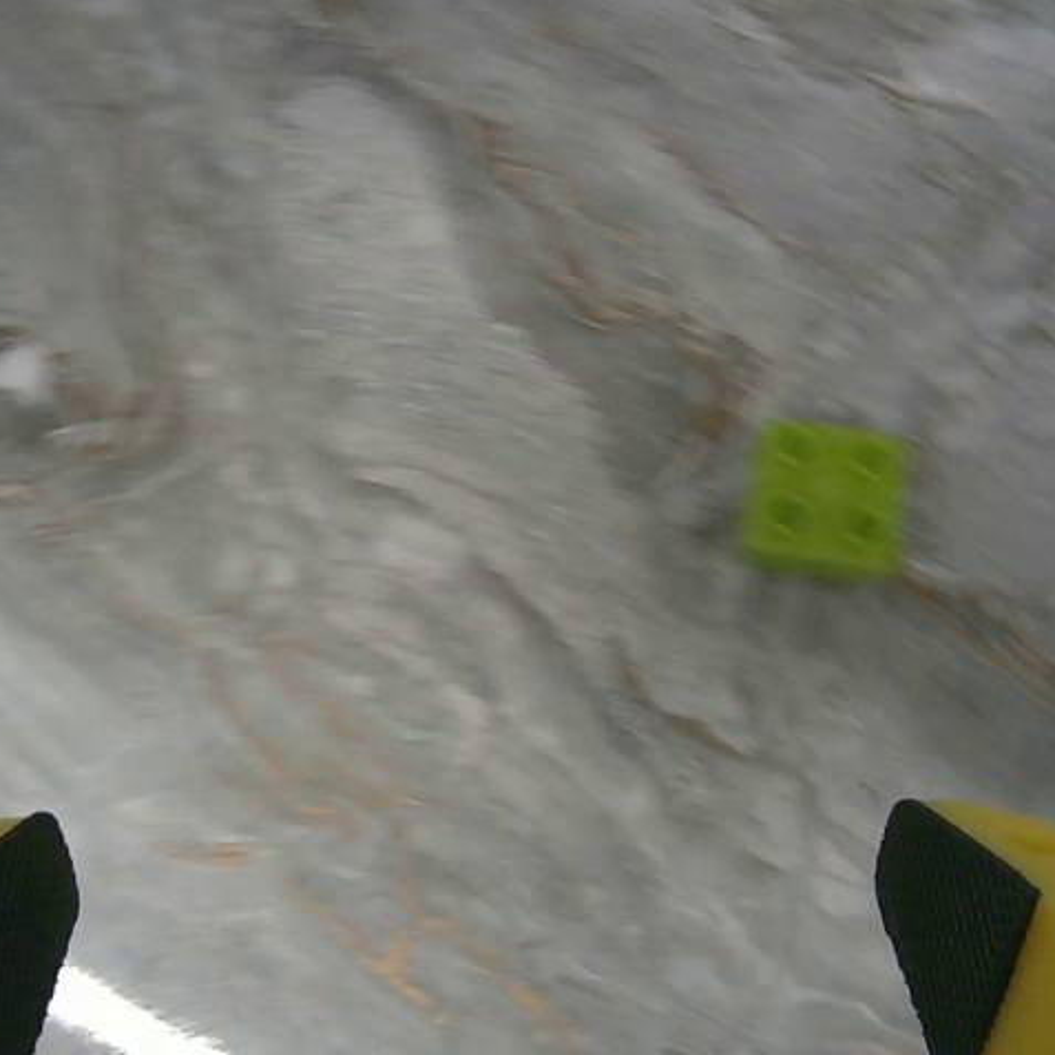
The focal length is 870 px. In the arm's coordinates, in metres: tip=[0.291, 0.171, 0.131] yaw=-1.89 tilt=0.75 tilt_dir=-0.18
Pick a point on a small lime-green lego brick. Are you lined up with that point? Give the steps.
Small lime-green lego brick: pixel (826, 492)
Spot straight below the gripper: (538, 816)
Gap right in the picture ~ 0.069 m
Gap up in the picture ~ 0.069 m
Picture right, in the arm's axes = (cos(yaw), sin(yaw)) = (cos(-1.89), sin(-1.89)) = (-0.314, -0.949)
Picture up, in the arm's axes = (-sin(yaw), cos(yaw)) = (0.949, -0.314)
Move = gap right * picture right + gap up * picture up = 0.069 * (-0.314, -0.949) + 0.069 * (0.949, -0.314) = (0.044, -0.087) m
New position = tip + move = (0.291, 0.171) + (0.044, -0.087) = (0.335, 0.084) m
Distance to move = sqrt(0.044**2 + (-0.087)**2) = 0.097 m
Lined up (within 0.02 m)? 0.097 >= 0.02, so no
